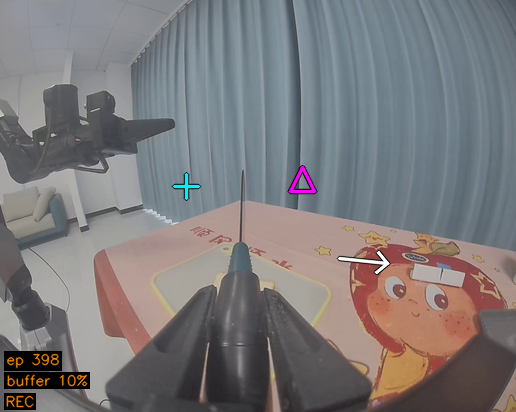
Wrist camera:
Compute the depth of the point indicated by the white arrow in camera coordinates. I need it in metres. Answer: Estimated at 0.312 meters.
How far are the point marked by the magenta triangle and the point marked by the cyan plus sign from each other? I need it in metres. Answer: That's roughly 1.365 meters.
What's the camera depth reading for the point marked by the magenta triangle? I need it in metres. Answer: Roughly 1.064 meters from the viewpoint.
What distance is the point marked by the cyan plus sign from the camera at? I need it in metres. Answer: Close to 1.881 meters.
